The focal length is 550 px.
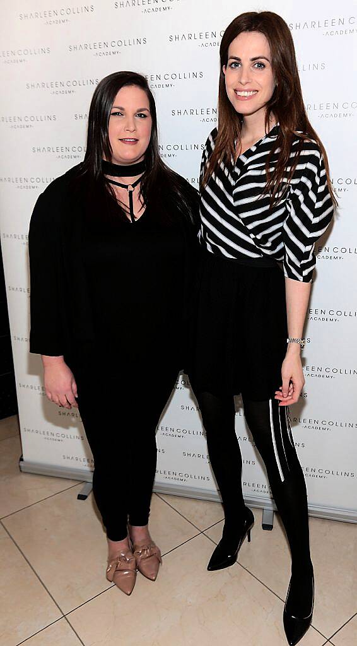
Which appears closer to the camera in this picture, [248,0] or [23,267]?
[248,0]

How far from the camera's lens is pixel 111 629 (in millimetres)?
1721

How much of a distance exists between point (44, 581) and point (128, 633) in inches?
14.9

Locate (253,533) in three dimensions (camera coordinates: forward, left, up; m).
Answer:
(2.11, -0.29, -0.81)

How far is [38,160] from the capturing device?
6.71 feet

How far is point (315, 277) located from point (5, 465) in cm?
168

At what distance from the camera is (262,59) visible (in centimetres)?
136

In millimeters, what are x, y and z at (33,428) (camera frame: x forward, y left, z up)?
(2443, 648, -470)

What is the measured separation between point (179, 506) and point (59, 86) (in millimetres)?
1692

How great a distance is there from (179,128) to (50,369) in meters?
0.93

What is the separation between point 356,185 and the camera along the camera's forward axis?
1747 millimetres

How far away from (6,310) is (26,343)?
2.08 feet

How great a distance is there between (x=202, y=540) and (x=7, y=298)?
1240 millimetres

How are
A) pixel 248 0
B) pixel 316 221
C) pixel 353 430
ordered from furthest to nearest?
pixel 353 430, pixel 248 0, pixel 316 221

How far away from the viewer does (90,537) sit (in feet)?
6.94

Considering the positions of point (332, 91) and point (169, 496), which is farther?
point (169, 496)

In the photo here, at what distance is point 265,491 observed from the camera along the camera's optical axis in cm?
223

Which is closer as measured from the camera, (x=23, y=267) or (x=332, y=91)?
(x=332, y=91)

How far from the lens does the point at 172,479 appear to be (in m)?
2.33

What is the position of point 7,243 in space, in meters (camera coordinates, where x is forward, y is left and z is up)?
(2.19, 0.69, 0.32)

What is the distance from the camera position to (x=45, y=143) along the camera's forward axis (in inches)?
79.3

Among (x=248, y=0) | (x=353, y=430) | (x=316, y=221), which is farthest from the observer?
(x=353, y=430)

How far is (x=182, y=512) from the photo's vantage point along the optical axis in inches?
88.0
